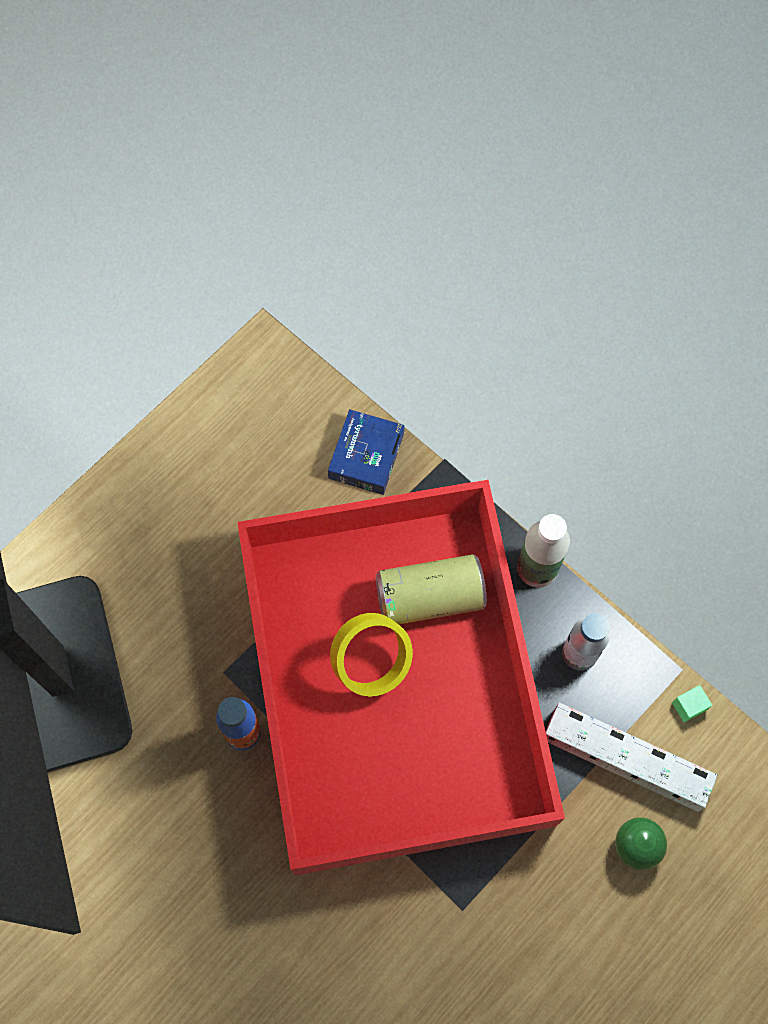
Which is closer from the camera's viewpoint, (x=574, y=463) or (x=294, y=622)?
(x=294, y=622)

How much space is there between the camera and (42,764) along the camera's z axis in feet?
4.514

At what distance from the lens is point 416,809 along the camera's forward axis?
4.921 ft

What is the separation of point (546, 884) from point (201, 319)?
5.028 ft

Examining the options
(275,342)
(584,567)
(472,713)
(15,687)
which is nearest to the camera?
(15,687)

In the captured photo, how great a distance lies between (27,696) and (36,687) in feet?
0.478

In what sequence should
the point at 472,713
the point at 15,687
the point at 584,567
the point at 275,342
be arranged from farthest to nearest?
the point at 584,567 > the point at 275,342 > the point at 472,713 > the point at 15,687

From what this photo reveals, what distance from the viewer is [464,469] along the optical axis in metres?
2.550

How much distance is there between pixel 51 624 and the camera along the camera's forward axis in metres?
1.566

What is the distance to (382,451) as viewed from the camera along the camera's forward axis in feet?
5.327

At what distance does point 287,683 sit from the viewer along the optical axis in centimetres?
154.9

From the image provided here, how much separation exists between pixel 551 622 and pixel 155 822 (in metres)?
0.516

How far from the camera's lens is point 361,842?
1.487m

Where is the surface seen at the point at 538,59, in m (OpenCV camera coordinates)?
(0.337, -0.988, 2.883)

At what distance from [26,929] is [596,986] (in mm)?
629

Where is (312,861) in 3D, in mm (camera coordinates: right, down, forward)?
(-76, 373, 1410)

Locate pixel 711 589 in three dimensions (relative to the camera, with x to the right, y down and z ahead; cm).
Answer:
(61.2, 14.5, 246.9)

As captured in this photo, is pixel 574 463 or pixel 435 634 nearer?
pixel 435 634

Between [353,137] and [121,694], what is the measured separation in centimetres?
164.3

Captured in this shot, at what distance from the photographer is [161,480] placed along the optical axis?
164.0 cm

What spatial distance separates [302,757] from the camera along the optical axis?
1.520 metres

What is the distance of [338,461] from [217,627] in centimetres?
24.9
